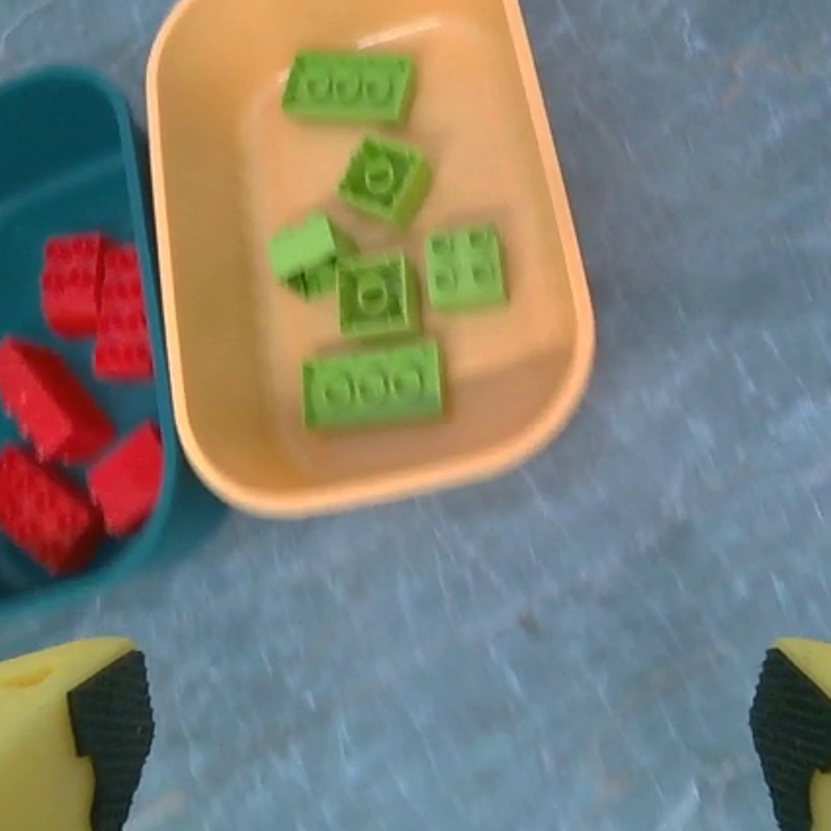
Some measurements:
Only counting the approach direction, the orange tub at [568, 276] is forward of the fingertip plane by 18.8 cm.
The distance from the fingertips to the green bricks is 25.3 cm.
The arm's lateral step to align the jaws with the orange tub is 4.1 cm to the right.
